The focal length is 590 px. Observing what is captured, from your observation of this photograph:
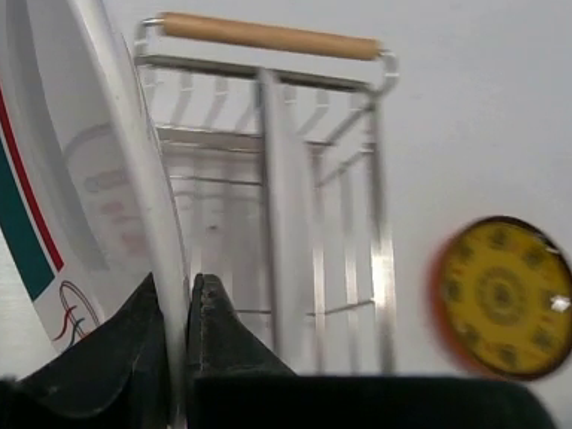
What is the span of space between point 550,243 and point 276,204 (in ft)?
1.325

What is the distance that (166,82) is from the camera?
53.5cm

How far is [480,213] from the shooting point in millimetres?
607

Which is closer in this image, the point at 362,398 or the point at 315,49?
the point at 362,398

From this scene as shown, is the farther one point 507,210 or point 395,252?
point 507,210

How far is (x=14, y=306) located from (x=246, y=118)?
10.40 inches

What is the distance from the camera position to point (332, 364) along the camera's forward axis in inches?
20.24

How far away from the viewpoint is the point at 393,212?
57.6 centimetres

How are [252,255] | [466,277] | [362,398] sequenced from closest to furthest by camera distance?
[362,398]
[252,255]
[466,277]

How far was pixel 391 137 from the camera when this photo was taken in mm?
598

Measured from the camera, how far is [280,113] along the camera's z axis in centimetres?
32.2

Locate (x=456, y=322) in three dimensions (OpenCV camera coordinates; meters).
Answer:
(0.149, 0.096, 0.541)

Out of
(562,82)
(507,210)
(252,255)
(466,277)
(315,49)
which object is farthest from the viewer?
(562,82)

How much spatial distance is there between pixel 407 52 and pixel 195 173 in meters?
0.273

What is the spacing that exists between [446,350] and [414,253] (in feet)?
0.301

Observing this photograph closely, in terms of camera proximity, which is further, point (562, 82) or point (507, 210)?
point (562, 82)

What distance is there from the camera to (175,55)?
364 millimetres

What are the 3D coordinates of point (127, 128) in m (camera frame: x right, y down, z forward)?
(-0.030, -0.016, 0.110)

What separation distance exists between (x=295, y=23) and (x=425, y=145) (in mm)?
179

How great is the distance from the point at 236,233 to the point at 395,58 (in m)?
0.262

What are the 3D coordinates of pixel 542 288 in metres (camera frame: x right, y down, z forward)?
(0.241, 0.070, 0.588)

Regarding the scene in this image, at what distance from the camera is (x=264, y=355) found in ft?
0.300

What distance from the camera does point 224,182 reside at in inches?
20.34
